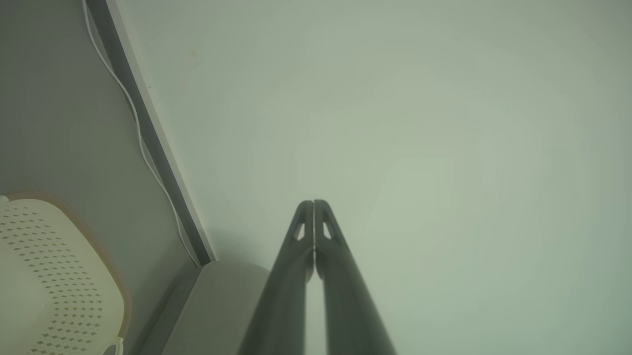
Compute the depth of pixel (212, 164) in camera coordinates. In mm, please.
Roughly 725 mm.
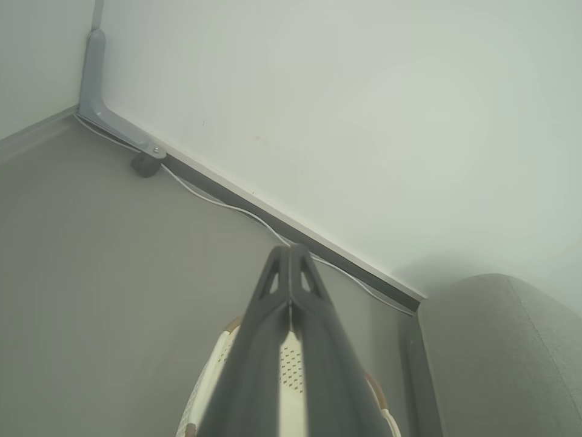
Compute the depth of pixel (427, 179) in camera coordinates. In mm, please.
Roughly 685 mm.
